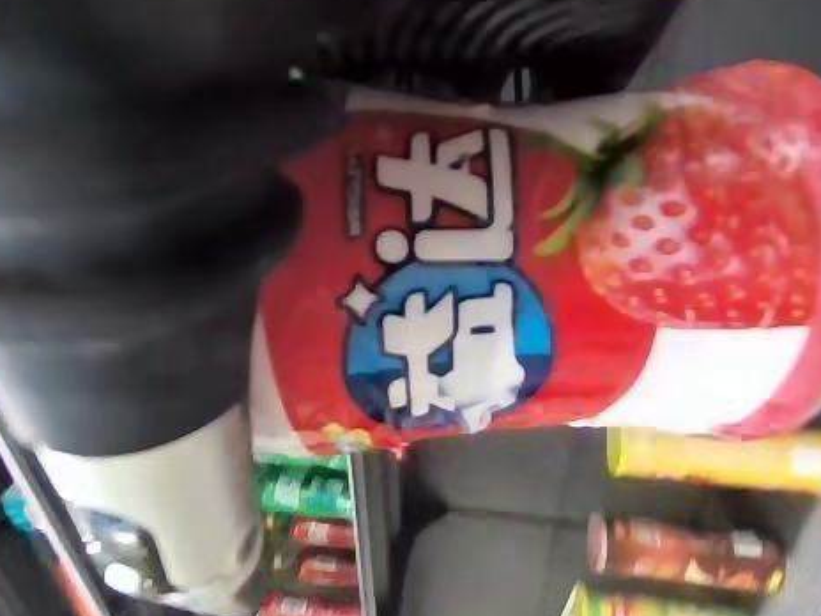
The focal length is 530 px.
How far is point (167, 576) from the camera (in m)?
0.08
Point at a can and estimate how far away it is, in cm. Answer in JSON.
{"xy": [698, 556], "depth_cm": 59.0}
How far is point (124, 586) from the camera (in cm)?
8.3
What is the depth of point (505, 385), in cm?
8.0
